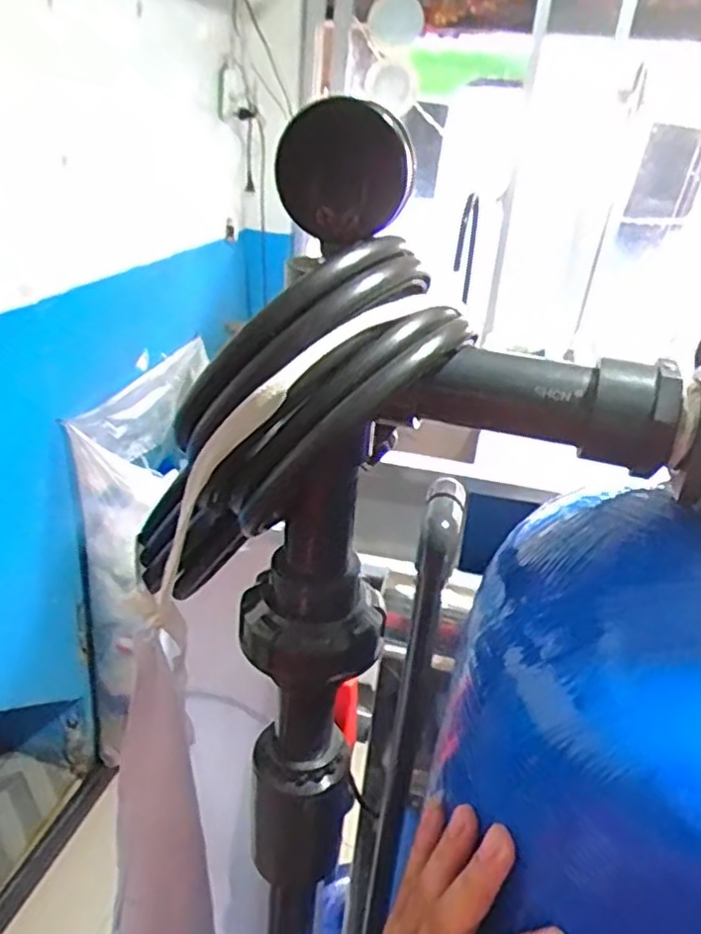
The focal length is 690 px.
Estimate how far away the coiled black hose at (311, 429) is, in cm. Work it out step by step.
Endpoints: (136, 556), (429, 277)
Real size ≈ 19.0 cm
Size in the image = √((429 - 136)² + (556 - 277)²) = 405 px
Distance = focal length · real size / size in the image = 690 · 19.0 / 405 = 32.4 cm
